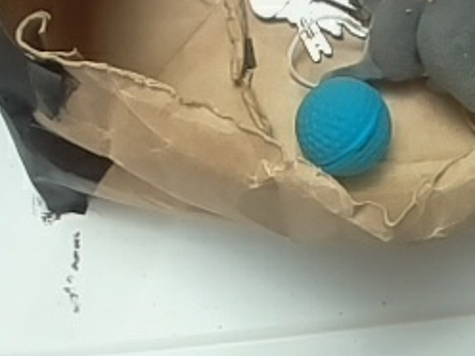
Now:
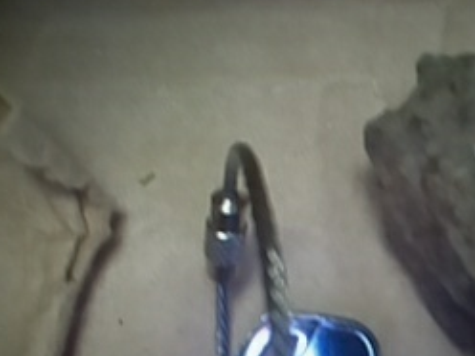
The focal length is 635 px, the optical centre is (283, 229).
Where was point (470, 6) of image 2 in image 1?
out of view
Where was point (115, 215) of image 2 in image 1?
out of view
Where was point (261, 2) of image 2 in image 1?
out of view
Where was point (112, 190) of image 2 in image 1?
out of view
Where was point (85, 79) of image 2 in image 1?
out of view
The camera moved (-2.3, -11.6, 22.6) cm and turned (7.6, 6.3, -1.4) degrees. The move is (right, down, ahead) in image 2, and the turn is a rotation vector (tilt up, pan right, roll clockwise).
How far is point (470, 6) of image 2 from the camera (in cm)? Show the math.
Same point in image 1: out of view, so can't triangulate
Depth by eye ≈ 9.1 cm
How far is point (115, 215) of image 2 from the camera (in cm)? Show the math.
Same point in image 1: out of view, so can't triangulate
Depth by eye ≈ 8.2 cm
